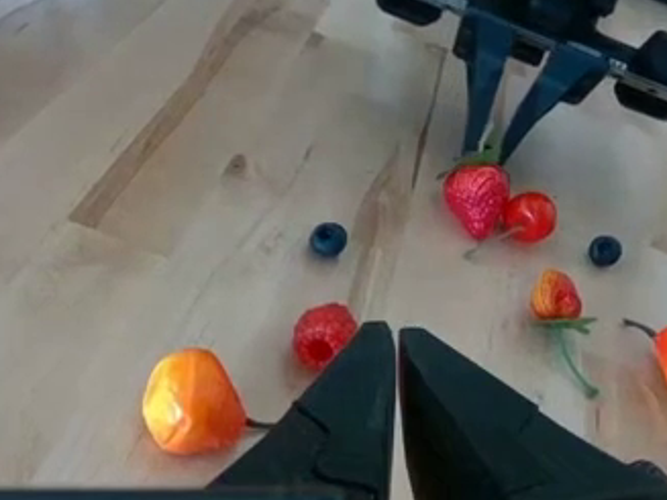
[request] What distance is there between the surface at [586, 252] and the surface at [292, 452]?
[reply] around 31.0 centimeters
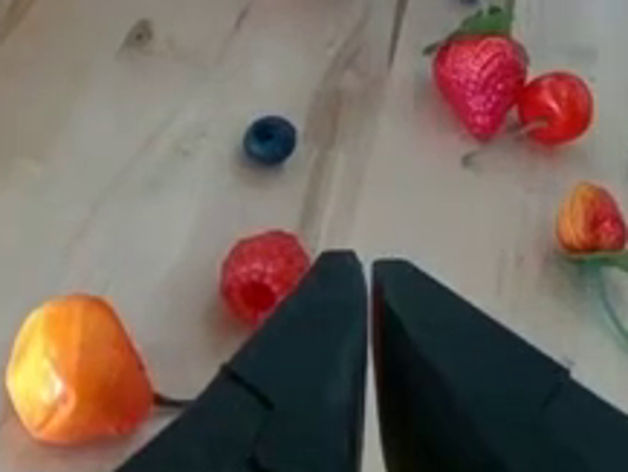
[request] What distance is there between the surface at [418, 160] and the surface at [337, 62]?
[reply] around 4.9 centimeters
